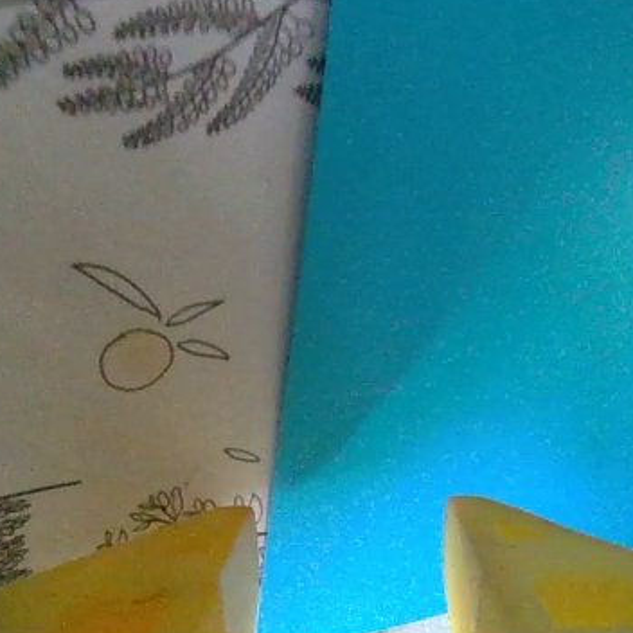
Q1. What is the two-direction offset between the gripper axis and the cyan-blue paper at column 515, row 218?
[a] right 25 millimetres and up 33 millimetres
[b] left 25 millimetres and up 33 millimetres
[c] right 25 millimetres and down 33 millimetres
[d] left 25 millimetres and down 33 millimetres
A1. a

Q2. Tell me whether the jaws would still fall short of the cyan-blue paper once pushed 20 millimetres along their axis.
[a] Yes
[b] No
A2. a

